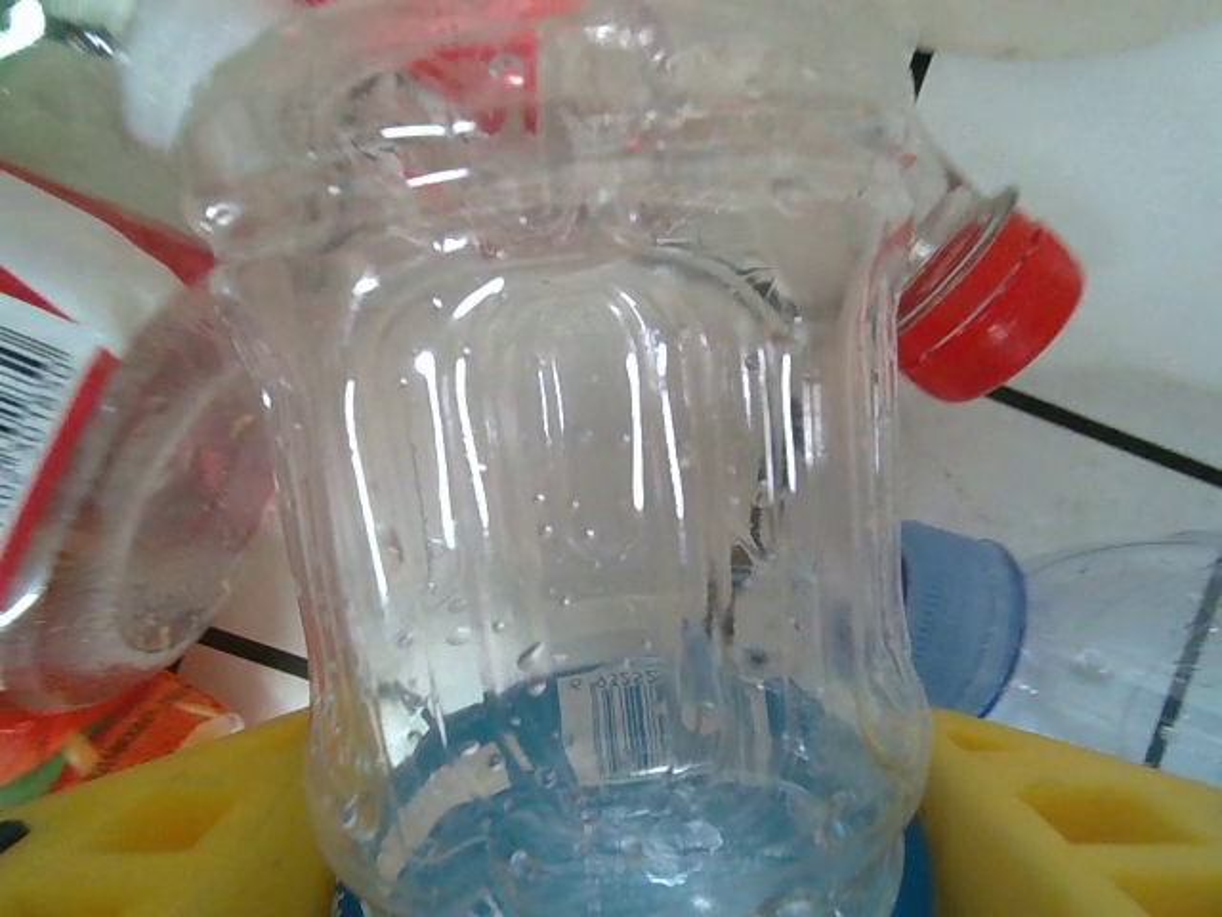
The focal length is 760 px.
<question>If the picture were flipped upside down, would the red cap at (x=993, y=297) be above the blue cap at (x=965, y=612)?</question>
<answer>No</answer>
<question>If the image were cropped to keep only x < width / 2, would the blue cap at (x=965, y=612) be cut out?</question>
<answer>Yes</answer>
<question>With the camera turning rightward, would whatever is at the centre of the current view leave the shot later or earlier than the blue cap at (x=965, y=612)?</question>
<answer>Earlier</answer>
